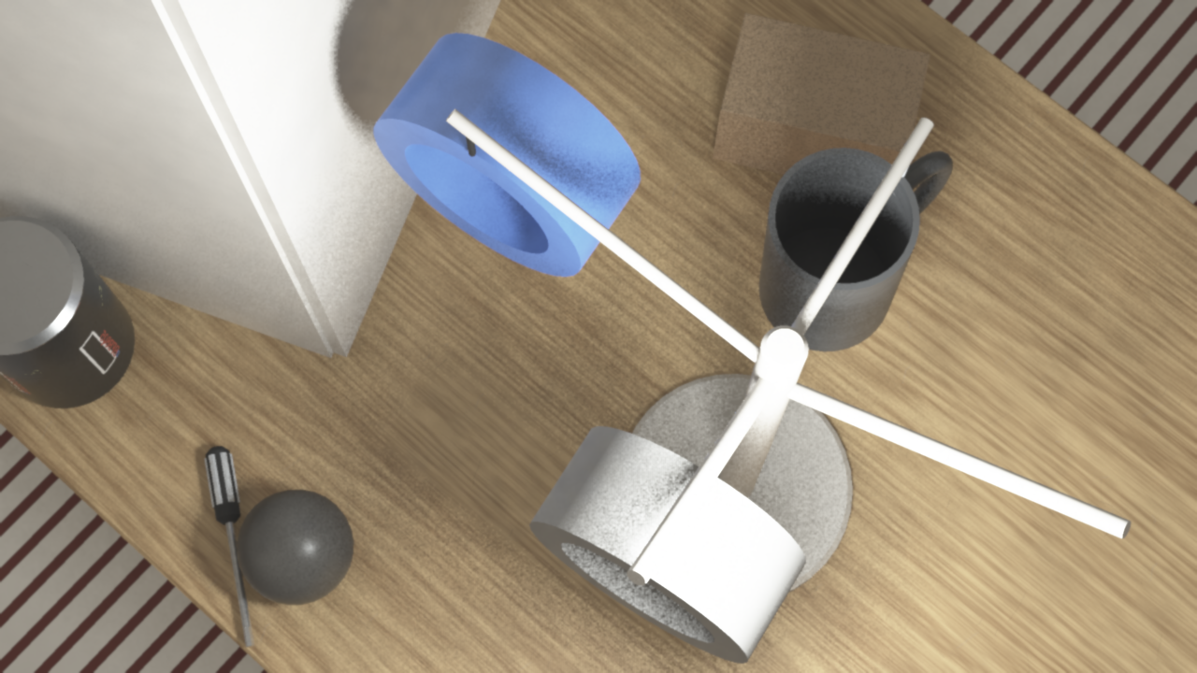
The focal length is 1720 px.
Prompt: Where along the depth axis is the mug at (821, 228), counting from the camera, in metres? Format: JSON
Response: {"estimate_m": 0.868}

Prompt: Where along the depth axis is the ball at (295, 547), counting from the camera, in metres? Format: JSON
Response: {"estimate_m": 0.871}

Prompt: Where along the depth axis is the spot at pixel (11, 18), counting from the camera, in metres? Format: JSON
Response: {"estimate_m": 0.637}

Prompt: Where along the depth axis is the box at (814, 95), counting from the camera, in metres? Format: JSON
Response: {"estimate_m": 0.940}

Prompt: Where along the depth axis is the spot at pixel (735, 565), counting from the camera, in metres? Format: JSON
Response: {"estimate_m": 0.683}

